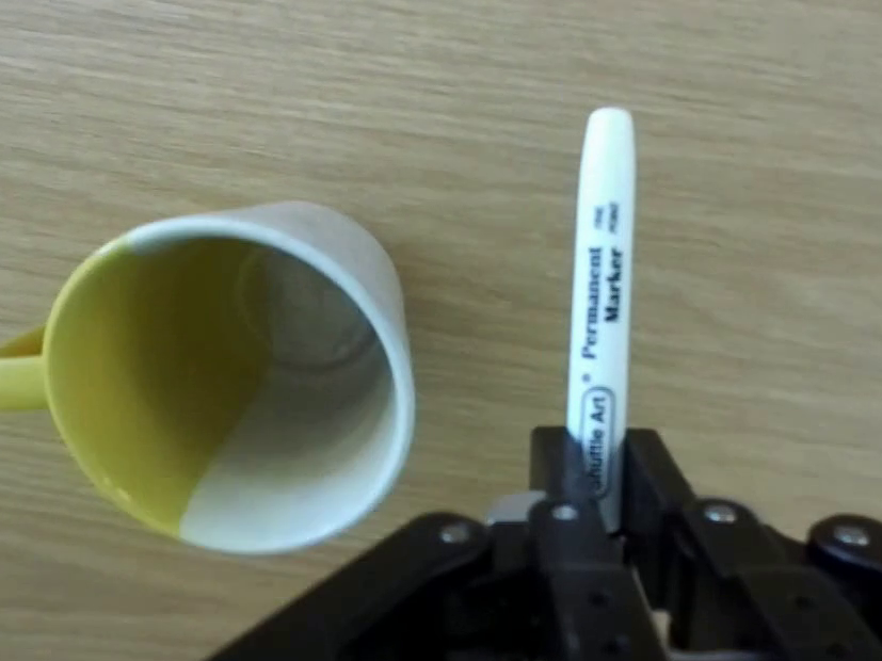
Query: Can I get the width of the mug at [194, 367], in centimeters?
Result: 10.4
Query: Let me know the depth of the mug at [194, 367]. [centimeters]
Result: 27.8
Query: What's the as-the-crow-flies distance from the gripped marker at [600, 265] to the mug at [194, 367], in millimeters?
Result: 174
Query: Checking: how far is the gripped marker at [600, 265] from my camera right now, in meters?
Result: 0.157
